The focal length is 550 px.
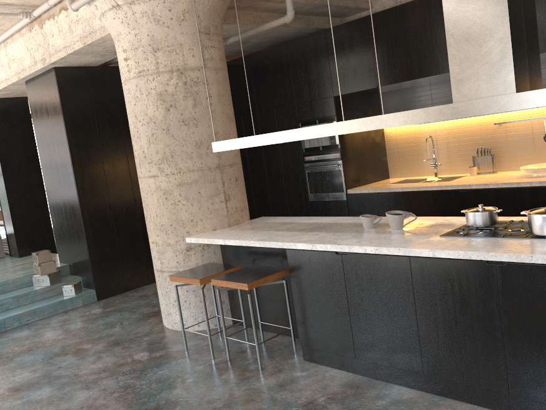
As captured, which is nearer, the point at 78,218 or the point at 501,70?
the point at 501,70

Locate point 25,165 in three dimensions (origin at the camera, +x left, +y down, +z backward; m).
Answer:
(4.04, -0.64, -8.98)

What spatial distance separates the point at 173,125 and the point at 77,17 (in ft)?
6.09

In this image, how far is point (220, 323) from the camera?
5.42 meters

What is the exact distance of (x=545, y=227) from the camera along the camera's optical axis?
3.14 meters

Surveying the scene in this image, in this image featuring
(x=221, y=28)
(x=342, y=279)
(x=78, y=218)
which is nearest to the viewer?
(x=342, y=279)

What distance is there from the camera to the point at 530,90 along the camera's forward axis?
126 inches

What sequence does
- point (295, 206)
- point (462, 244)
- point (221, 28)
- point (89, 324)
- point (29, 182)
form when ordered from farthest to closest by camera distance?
point (29, 182), point (295, 206), point (89, 324), point (221, 28), point (462, 244)

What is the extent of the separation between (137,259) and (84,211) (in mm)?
1010

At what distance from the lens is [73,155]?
6.97 meters

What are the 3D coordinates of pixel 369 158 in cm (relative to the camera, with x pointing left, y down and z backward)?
(-133, -63, -760)

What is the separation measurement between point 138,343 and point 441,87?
482 centimetres

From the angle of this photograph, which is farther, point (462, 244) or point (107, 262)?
point (107, 262)

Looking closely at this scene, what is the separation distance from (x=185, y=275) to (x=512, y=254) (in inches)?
107

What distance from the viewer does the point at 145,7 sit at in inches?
197

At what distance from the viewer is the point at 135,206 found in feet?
24.8

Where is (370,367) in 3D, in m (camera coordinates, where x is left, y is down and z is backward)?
(-0.68, 1.13, -3.84)

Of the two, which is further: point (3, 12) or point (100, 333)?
point (3, 12)

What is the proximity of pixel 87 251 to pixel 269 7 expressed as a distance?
3.82m

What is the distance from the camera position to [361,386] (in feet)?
12.3

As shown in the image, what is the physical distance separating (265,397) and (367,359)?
75cm

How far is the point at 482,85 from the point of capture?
3.19 meters

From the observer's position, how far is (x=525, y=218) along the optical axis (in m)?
3.81
